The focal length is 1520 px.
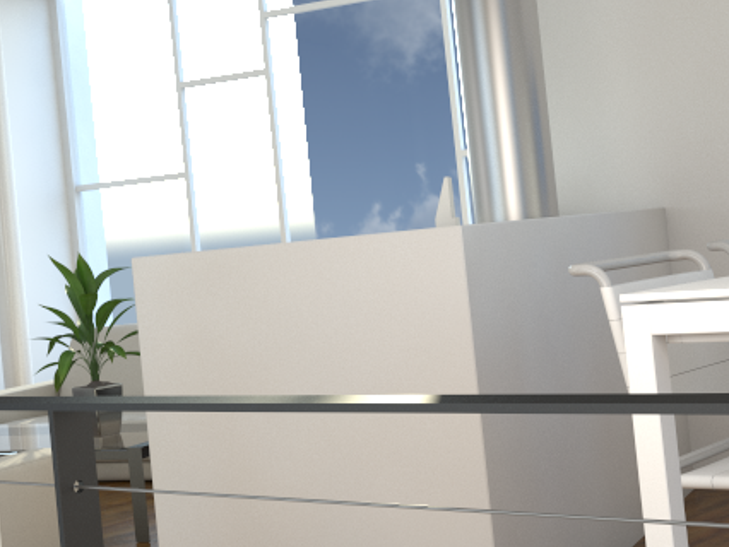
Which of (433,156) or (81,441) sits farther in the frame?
(433,156)

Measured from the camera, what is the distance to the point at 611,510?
12.4 feet

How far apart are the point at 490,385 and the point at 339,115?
4965 mm

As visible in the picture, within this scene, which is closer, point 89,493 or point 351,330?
point 89,493

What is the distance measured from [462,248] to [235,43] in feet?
17.5

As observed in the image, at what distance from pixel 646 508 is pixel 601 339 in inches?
71.4

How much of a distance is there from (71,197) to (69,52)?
2.73 feet

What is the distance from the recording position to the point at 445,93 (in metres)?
7.64

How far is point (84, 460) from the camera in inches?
56.9

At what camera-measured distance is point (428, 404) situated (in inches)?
44.8

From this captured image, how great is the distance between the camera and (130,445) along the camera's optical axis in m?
4.55

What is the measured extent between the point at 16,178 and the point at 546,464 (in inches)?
210

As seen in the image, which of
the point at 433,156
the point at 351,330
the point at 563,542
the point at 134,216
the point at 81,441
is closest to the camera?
the point at 81,441

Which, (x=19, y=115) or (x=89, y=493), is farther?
(x=19, y=115)

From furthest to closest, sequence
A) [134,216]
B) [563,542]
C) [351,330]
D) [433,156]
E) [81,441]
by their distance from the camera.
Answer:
[134,216]
[433,156]
[563,542]
[351,330]
[81,441]

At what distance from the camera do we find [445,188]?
4518mm

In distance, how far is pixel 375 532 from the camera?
306 centimetres

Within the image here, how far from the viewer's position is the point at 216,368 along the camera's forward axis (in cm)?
318

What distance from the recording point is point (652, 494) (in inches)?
80.3

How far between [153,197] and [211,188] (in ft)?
1.23

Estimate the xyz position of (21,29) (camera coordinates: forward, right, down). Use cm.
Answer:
(820, -189, -135)

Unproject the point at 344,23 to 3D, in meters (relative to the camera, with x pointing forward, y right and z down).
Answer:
(7.83, -0.10, -1.30)

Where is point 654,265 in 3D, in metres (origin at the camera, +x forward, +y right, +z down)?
(4.46, 0.83, -0.02)
